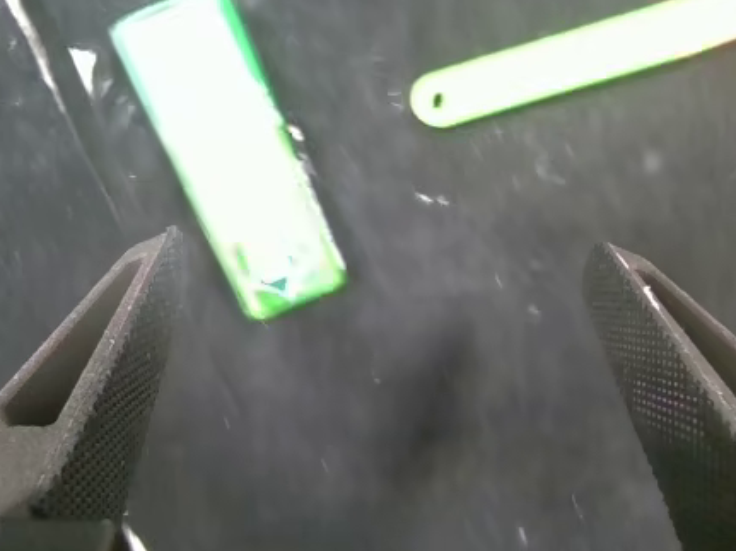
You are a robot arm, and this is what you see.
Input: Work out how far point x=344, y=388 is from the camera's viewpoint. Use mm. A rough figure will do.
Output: Approx. 179 mm.
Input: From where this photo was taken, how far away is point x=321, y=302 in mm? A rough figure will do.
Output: Approx. 171 mm.
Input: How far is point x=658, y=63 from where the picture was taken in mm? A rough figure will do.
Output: Approx. 173 mm.
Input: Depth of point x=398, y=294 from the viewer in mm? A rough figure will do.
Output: Approx. 175 mm.
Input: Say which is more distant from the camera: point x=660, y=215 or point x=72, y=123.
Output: Point x=660, y=215.
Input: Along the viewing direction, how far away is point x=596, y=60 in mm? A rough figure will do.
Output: Approx. 160 mm.
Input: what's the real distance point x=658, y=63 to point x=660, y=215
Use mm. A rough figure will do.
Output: Approx. 47 mm.
